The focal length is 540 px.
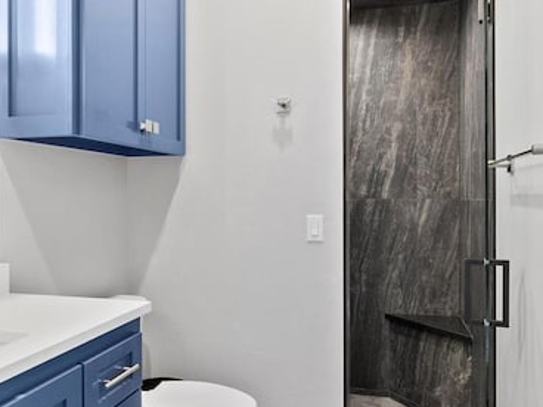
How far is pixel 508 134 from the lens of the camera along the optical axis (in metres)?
1.98

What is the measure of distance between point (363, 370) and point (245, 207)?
1.62m

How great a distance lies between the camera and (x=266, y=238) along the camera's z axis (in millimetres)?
2473

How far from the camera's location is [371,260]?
11.4 feet

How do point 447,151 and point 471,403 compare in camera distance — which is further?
point 447,151

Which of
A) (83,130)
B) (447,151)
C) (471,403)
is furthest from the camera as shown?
(447,151)

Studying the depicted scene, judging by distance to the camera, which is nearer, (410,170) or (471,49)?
(471,49)

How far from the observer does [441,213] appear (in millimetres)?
3351

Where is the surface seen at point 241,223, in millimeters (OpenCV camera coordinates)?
(-142, 94, 2505)

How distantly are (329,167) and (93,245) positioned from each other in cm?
112

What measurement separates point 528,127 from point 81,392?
151 cm

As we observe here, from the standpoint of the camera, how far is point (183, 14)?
2.55 metres

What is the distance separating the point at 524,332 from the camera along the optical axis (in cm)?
173

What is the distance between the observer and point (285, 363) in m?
2.44

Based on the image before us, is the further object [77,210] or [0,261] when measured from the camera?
[77,210]

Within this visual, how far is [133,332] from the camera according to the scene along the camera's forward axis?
1.69 meters

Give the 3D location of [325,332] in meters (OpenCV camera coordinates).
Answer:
(0.24, 0.58, 2.39)

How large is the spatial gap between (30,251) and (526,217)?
1.79 metres

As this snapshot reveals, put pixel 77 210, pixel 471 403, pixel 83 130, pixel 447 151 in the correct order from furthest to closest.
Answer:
pixel 447 151, pixel 471 403, pixel 77 210, pixel 83 130

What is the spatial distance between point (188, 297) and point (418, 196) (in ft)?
5.35

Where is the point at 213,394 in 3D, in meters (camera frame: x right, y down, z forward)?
(-0.24, 0.78, 2.17)

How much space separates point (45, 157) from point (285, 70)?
110 centimetres

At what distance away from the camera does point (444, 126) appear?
3.36 metres
